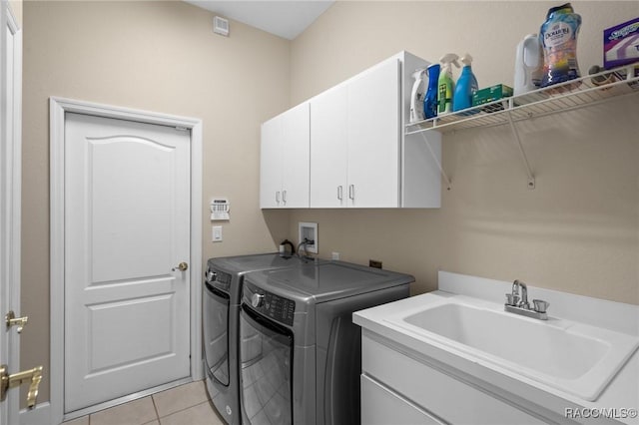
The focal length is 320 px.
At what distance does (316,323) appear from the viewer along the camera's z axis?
1360mm

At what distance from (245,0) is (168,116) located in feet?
3.55

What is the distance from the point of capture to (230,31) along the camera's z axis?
2.70m

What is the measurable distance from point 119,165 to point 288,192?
1214 millimetres

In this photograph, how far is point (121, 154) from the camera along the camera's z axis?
228 cm

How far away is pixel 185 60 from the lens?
2480 mm

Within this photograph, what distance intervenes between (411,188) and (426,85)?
0.49 metres

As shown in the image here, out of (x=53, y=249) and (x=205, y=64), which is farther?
(x=205, y=64)

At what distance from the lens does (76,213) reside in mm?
2131

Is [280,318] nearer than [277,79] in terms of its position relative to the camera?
Yes

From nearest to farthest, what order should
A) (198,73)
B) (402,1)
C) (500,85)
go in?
(500,85), (402,1), (198,73)

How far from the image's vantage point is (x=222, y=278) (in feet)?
6.74

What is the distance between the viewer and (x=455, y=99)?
1375 millimetres

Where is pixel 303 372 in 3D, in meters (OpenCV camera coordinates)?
(-0.07, 0.68, 1.34)

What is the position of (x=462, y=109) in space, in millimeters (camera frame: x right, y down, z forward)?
(606, -437, 1343)

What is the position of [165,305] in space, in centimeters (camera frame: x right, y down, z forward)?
(-119, 72, 245)

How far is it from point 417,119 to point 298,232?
5.59 feet

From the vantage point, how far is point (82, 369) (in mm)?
2141

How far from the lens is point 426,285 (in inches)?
71.7

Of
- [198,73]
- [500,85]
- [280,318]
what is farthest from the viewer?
[198,73]

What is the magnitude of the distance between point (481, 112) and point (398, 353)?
1.03 meters

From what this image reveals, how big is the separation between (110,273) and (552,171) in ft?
8.80
